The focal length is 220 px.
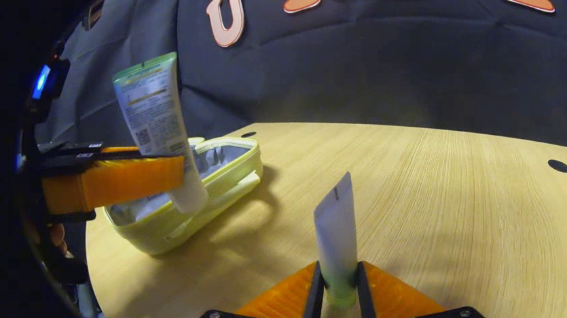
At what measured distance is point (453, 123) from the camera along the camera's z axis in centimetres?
36.9

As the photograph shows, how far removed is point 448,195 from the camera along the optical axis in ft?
0.704

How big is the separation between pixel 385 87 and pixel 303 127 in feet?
0.900

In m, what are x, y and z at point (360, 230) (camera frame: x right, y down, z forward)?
(0.081, 0.090, 0.215)

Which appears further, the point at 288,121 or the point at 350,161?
the point at 288,121

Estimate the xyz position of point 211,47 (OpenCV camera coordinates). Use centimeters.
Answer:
(-31.2, -48.8, 72.3)

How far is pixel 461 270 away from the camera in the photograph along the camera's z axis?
0.119 meters

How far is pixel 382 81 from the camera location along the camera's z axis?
43.0cm

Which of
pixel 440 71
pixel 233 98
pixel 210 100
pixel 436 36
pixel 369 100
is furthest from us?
pixel 210 100

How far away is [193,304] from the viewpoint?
17.1cm

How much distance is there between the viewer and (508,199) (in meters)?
0.159

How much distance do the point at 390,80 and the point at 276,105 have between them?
384 mm

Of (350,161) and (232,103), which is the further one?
(232,103)

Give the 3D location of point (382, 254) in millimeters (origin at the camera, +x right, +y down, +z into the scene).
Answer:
(91, 105, 175)

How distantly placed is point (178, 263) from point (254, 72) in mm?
639

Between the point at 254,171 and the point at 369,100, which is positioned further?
the point at 369,100

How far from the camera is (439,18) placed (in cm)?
25.2

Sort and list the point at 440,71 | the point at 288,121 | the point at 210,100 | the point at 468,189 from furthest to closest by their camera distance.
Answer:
the point at 210,100
the point at 288,121
the point at 440,71
the point at 468,189

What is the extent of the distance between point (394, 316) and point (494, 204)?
0.762ft

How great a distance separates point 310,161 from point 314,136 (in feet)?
0.476

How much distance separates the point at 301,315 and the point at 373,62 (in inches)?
20.04

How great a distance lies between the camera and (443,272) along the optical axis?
128 millimetres

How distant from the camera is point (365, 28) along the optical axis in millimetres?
370
